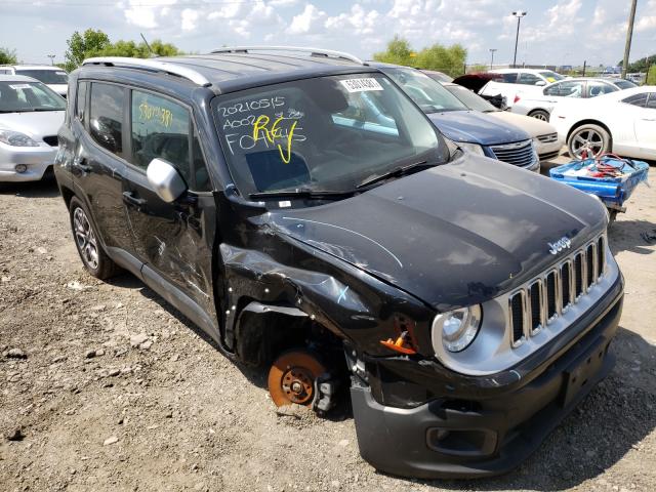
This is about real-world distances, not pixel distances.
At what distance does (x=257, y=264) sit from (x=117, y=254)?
2105 millimetres

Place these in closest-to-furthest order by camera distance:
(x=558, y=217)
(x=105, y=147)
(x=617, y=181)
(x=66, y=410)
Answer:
(x=558, y=217) < (x=66, y=410) < (x=105, y=147) < (x=617, y=181)

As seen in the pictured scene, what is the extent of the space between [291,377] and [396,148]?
155 centimetres

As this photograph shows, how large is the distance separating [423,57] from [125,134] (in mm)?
44479

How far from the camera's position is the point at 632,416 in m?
3.08

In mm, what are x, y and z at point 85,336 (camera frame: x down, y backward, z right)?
(693, -4289, -1851)

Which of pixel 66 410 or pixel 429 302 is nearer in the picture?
pixel 429 302

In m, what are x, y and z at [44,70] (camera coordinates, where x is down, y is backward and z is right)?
(-4.50, -14.39, -7.26)

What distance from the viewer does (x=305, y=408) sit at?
10.4 ft

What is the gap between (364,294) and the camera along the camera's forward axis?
2.38 metres

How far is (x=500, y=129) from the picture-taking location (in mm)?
7141

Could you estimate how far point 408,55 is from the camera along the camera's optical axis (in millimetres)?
43656

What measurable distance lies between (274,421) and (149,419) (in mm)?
755

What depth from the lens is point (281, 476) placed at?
279 cm

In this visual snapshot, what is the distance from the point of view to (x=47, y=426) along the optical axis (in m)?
3.28

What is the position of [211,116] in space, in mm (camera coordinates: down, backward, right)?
(-713, -3088, -640)

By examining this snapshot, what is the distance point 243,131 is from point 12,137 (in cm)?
663

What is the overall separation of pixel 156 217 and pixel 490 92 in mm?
12551

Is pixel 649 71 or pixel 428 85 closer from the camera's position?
pixel 428 85

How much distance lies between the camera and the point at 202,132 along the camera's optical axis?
309cm

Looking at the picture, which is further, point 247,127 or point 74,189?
point 74,189

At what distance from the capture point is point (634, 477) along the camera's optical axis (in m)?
2.66

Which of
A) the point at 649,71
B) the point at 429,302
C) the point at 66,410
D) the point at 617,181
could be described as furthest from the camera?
the point at 649,71
